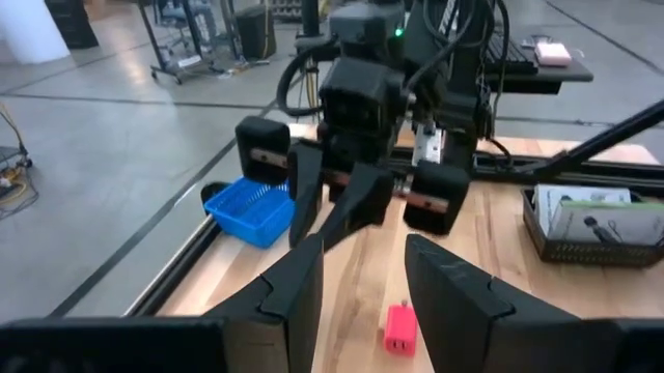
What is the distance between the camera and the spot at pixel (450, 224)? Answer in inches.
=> 10.0 in.
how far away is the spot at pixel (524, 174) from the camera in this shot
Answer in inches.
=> 22.5 in.
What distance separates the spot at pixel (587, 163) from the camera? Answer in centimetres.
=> 58.5 cm.
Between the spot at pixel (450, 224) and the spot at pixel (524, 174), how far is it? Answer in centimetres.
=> 39.9 cm.
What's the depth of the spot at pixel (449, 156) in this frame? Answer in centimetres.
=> 58.5 cm.
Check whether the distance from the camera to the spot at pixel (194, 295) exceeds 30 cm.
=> Yes.
